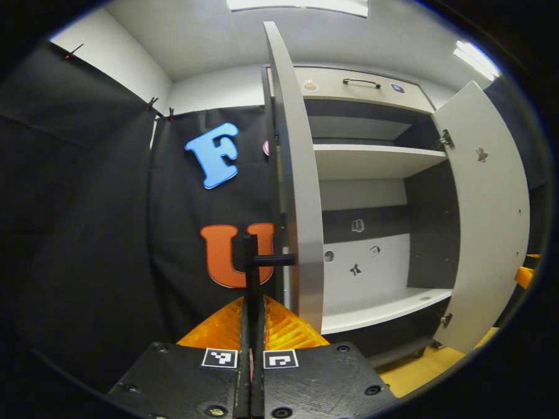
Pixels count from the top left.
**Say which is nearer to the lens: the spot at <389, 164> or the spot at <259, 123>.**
the spot at <389, 164>

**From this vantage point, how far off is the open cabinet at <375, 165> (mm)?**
447mm

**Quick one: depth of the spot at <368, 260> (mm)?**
592mm

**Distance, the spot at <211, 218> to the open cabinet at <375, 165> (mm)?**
581mm

